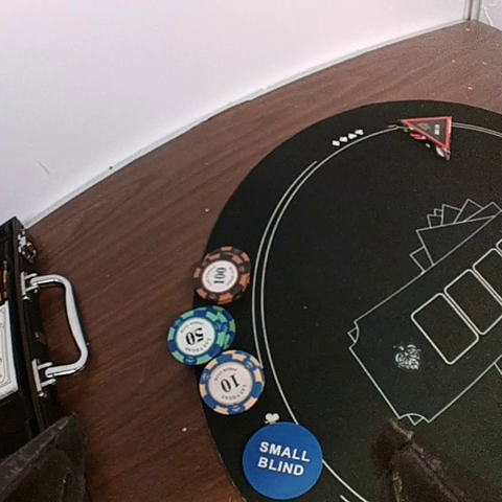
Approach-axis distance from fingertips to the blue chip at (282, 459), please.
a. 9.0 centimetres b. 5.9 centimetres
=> b
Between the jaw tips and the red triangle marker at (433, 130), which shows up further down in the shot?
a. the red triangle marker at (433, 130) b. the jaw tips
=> b
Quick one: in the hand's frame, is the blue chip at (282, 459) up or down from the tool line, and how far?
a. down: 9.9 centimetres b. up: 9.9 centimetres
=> a
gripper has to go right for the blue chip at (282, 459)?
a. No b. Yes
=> b
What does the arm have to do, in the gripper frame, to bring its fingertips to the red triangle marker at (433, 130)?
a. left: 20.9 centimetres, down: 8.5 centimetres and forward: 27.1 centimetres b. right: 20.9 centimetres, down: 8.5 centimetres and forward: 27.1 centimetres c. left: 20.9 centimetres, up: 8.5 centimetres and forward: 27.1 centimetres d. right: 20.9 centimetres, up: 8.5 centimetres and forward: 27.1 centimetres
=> d
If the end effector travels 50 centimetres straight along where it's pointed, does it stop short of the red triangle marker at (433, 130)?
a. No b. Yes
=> a
